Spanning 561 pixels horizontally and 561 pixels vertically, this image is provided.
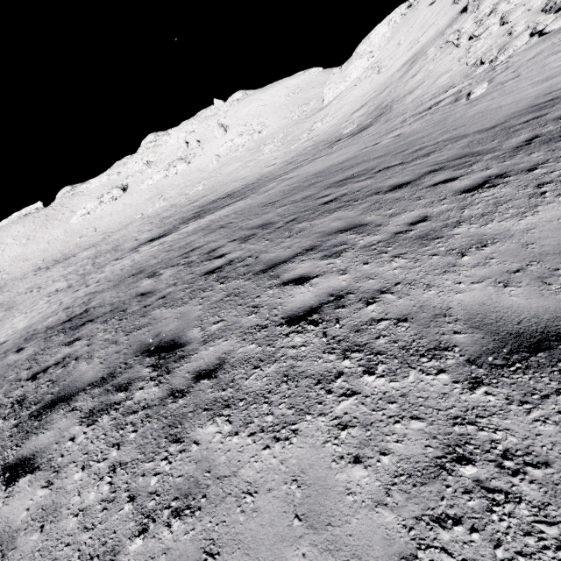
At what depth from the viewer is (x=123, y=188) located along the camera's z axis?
195 feet

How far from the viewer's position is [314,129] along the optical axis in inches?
1526

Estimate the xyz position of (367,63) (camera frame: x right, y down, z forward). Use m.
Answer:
(12.86, -31.98, 41.34)

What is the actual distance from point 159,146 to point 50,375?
75751 millimetres

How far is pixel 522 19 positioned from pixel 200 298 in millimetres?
26963

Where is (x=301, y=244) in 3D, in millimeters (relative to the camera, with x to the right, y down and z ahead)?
(466, -771, 6090)

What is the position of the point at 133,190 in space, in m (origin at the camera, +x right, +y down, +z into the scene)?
(-30.70, -18.79, 58.66)

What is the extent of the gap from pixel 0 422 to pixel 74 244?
56299 mm

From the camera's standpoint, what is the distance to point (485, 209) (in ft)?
14.0

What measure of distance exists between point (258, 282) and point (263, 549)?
3.85m

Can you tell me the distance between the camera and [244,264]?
654cm

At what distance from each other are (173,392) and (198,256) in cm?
649

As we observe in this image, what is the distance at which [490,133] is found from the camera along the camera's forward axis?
7996 mm

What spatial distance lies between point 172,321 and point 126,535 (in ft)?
11.4

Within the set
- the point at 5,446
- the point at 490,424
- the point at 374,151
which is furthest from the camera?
the point at 374,151

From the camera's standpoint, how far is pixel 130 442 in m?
2.85

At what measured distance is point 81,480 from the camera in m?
2.65

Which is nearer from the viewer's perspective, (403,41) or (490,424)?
(490,424)

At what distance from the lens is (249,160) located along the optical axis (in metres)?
44.7

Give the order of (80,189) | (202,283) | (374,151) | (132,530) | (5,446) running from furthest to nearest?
(80,189), (374,151), (202,283), (5,446), (132,530)

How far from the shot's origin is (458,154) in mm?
7504

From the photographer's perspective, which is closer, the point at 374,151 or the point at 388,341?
the point at 388,341

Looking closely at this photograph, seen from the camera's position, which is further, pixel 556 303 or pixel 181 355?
pixel 181 355
